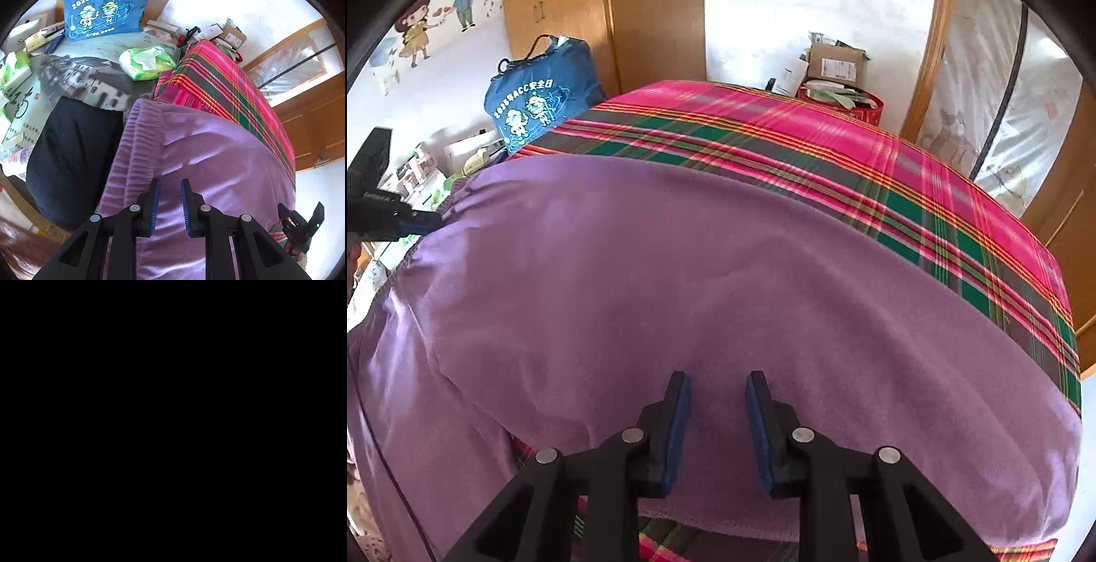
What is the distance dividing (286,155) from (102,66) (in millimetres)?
710

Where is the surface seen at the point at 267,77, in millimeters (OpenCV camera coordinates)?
(1145, -847, 1130)

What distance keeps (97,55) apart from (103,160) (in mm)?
298

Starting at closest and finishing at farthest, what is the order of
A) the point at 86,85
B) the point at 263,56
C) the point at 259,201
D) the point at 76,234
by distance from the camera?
the point at 76,234
the point at 259,201
the point at 86,85
the point at 263,56

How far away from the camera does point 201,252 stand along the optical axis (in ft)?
0.394

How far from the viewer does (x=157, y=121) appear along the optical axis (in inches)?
5.15

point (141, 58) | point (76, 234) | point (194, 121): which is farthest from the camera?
point (141, 58)

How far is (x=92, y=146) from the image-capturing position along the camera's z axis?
188 mm

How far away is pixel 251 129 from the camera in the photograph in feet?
0.850

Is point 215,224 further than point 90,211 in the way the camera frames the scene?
No

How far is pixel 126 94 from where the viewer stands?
27.3 centimetres

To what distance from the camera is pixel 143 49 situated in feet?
0.884

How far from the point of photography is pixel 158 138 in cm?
12.9

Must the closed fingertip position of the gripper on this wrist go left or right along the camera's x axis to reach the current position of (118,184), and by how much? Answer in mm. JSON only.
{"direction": "left", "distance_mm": 46}

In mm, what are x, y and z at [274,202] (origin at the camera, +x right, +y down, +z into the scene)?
(246, 131, 231)

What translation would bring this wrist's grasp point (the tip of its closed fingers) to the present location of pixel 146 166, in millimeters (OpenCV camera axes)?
(-23, -18, -13)

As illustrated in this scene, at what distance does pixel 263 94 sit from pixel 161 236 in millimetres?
1898

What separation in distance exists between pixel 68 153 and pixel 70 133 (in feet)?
0.106

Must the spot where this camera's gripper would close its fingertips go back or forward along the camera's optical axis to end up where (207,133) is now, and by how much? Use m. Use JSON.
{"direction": "forward", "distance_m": 0.033}

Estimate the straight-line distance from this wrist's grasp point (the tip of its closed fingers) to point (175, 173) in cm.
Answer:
1.0

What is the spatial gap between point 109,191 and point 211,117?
0.478 feet

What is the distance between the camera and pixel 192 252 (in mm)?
116

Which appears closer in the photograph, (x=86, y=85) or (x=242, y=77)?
(x=86, y=85)

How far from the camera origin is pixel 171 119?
0.139 metres

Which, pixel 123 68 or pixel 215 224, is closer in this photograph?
pixel 215 224

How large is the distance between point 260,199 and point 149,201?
0.228 metres

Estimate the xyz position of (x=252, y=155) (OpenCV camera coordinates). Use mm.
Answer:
(142, 12, 208)
